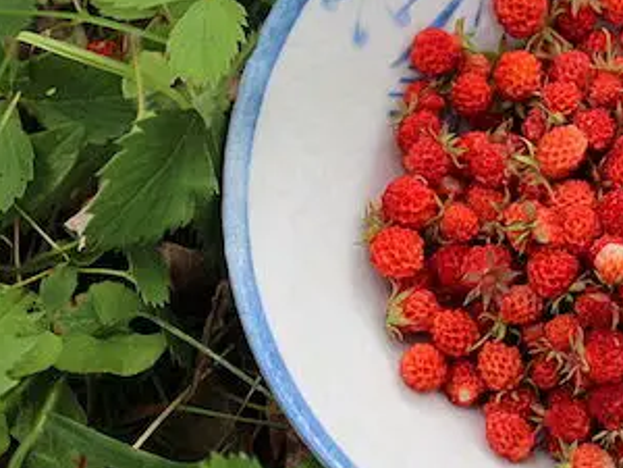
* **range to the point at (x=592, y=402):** 43.9cm
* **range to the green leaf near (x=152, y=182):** 44.1cm
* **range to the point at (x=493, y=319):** 44.3cm
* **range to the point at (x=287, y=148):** 44.5cm
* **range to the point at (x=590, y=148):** 45.2cm
